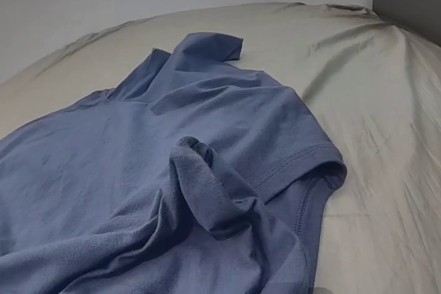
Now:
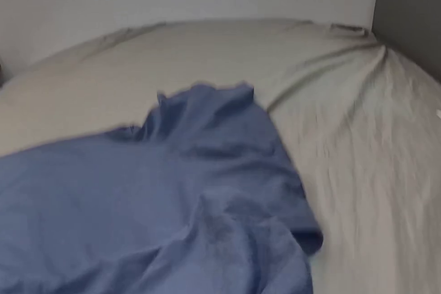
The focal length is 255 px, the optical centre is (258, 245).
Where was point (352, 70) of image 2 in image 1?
[379, 54]
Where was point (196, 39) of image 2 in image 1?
[161, 32]
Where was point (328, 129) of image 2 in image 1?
[401, 168]
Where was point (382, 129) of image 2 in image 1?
out of view
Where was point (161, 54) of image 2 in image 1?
[113, 57]
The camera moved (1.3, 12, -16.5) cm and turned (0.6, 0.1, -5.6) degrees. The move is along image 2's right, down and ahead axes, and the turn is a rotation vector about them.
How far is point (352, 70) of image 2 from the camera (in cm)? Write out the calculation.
Same point in image 1: (379, 54)
Lens distortion: too large to triangulate
Estimated depth ≈ 48.2 cm
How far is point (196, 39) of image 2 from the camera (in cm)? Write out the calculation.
Same point in image 1: (161, 32)
Lens distortion: too large to triangulate
Estimated depth ≈ 59.5 cm
